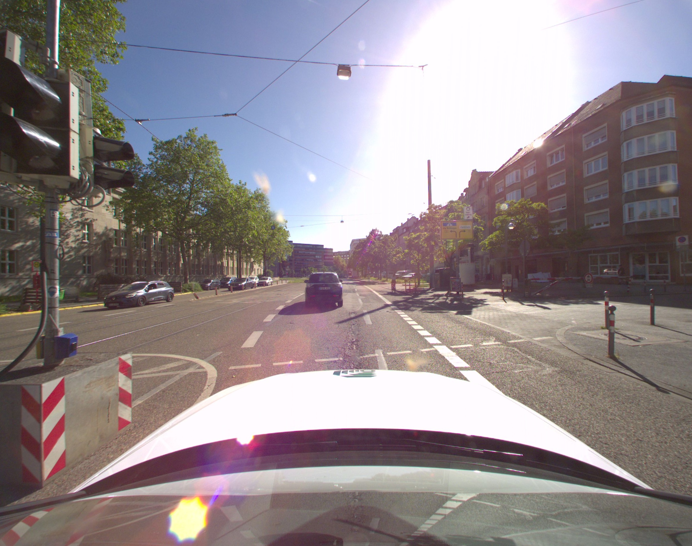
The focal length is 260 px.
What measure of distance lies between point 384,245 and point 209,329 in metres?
42.4

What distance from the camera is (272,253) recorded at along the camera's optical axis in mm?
61348

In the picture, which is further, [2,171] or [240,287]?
[240,287]

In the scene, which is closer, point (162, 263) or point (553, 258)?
point (553, 258)

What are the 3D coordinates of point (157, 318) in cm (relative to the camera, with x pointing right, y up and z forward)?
(-754, -182, 1011)

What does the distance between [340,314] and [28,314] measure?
16761mm

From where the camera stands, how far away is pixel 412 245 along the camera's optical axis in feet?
85.1

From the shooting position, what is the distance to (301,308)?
38.1 feet

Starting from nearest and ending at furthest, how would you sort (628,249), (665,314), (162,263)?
(665,314), (628,249), (162,263)

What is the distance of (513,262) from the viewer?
122 ft

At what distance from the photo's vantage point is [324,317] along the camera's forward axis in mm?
9353

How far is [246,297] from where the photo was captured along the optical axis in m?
19.5

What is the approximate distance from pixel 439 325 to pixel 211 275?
5645 centimetres

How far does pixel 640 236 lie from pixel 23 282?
2069 inches

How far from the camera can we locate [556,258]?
99.2 ft

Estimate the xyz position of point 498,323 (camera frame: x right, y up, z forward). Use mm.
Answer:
(4371, -1516, 7656)

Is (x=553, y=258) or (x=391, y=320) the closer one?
(x=391, y=320)

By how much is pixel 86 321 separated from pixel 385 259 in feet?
137

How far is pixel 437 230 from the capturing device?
21391 millimetres

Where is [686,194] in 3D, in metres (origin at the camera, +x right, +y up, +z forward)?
(28.09, 6.36, 21.66)

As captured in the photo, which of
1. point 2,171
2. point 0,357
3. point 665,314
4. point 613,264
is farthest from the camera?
point 613,264

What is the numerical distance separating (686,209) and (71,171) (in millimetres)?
36462

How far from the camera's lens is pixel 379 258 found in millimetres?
52820
